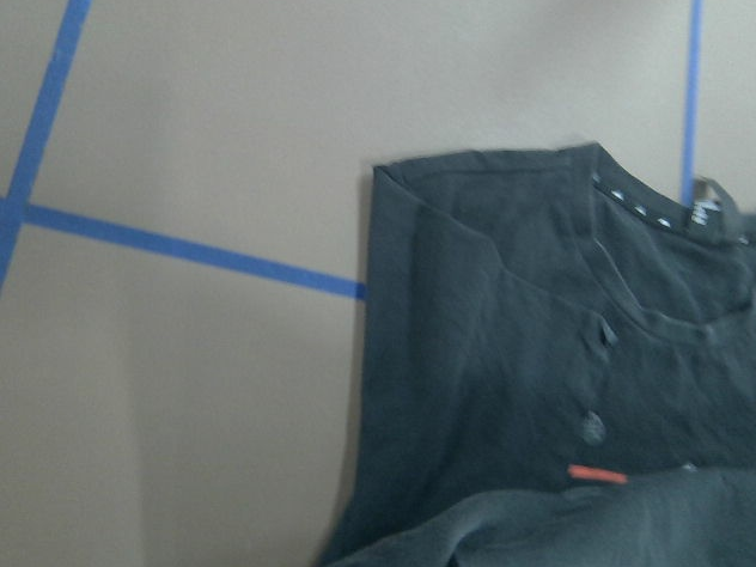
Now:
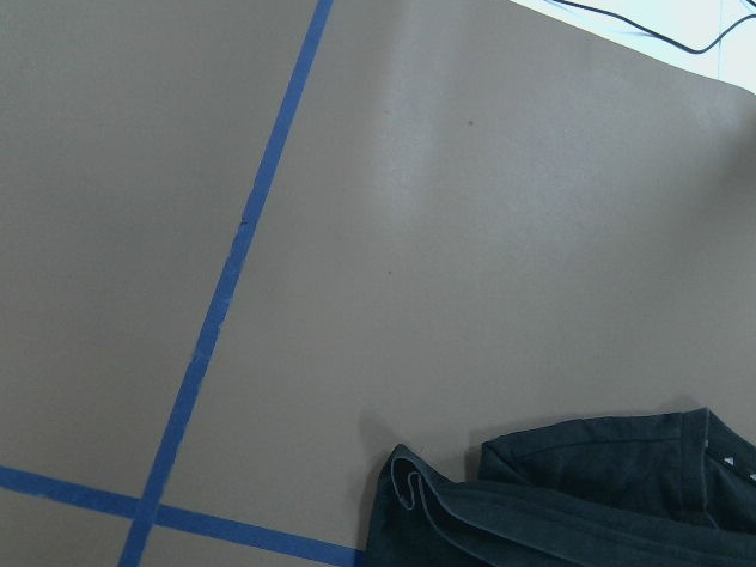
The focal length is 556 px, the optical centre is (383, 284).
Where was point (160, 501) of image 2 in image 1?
[29, 201]
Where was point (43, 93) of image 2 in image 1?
out of view
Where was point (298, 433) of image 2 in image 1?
[179, 143]
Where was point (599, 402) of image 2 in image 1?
[495, 135]
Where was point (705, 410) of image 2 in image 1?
[595, 145]
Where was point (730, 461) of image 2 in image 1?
[618, 194]
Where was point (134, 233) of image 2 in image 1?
out of view
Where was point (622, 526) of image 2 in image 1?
[512, 246]
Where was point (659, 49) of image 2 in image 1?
out of view
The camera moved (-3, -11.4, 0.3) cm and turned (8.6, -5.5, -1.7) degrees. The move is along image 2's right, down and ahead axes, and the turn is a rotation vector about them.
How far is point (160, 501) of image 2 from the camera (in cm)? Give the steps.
Match in image 1: (29, 201)
Lens distortion: small
Without the rotation = (29, 201) rotated by (-8.6, 5.5, 1.7) degrees = (105, 278)
Parallax in y = 278 - 501 = -223 px
Pixels from centre = 278 - 284 = -6 px
Depth = (focal length * move down - pixels from centre * move ahead) / parallax = (556 * (-11.4) - (-6) * 0.3) / (-223) = (-6338.4 - (-1.8)) / (-223) = -6336.6 / (-223) = 28.4 cm
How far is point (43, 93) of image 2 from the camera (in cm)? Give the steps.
Match in image 1: out of view, so can't triangulate
Depth: about 32.6 cm
